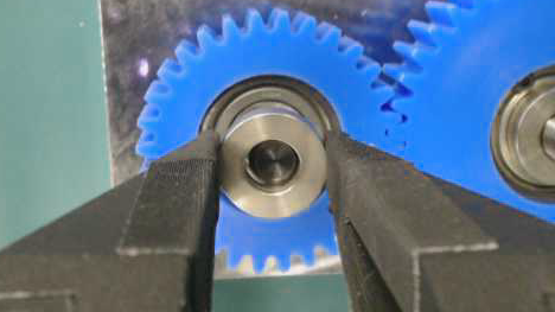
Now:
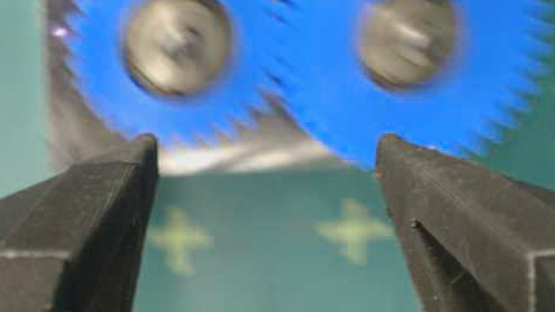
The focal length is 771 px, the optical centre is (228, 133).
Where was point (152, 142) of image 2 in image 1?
on the gripper
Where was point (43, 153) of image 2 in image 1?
hidden
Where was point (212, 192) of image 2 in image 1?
[301, 297]
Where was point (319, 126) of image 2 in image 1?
hidden
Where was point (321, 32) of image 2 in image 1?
[445, 126]
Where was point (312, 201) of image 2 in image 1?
hidden
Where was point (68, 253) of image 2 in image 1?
on the gripper
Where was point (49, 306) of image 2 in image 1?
on the gripper
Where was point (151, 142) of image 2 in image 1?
on the gripper
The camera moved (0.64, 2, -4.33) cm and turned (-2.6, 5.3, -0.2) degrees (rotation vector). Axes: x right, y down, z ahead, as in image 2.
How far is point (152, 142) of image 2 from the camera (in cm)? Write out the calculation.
Same point in image 1: it moves with the camera, so can't triangulate
Estimated depth ≈ 14.6 cm
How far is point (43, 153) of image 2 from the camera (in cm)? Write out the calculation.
Same point in image 1: hidden, so can't triangulate
Estimated depth ≈ 29.4 cm
